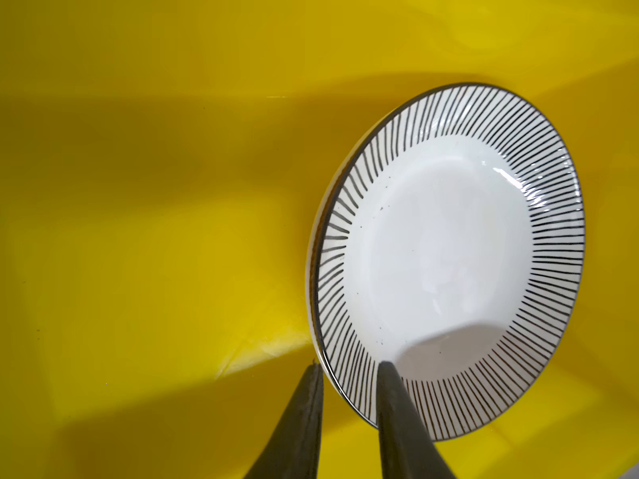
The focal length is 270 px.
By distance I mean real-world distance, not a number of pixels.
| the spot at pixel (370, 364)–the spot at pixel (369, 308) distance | 3.1 cm. |
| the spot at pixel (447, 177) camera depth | 16.9 cm. |
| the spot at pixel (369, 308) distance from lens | 16.8 cm. |
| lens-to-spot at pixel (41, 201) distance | 13.8 cm. |
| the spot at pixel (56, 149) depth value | 13.6 cm. |
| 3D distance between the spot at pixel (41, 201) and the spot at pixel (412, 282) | 19.9 cm. |
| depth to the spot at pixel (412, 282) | 17.7 cm. |
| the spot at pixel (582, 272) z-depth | 17.4 cm. |
